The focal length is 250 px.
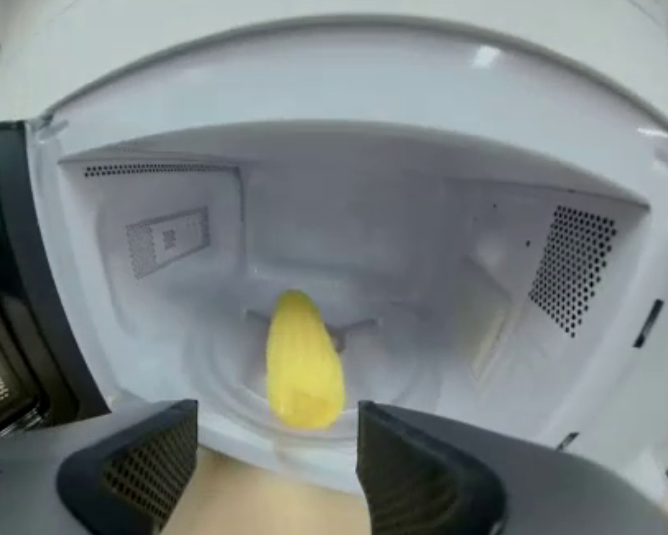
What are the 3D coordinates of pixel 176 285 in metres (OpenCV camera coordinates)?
(-0.172, 0.019, 0.237)

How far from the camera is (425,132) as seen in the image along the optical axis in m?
0.07

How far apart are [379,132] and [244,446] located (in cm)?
19.1

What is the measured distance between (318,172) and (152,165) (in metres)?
0.20

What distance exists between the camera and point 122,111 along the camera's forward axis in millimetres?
68

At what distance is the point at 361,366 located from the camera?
0.23 meters

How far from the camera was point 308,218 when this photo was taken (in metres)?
0.34

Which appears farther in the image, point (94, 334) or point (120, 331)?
point (120, 331)

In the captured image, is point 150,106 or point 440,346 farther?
point 440,346

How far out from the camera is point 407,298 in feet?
1.17

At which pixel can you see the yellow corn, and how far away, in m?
[305, 356], 0.144 m

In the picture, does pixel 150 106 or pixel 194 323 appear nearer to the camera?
pixel 150 106

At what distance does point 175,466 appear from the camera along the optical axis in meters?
0.06

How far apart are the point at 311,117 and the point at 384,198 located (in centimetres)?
26.5

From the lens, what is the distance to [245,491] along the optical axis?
0.13m

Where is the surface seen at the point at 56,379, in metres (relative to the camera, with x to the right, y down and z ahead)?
(-0.188, 0.079, 0.095)

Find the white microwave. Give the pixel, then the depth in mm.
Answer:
[402,89], 63 mm

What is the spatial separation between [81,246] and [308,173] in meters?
0.27

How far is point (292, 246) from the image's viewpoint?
0.36 m
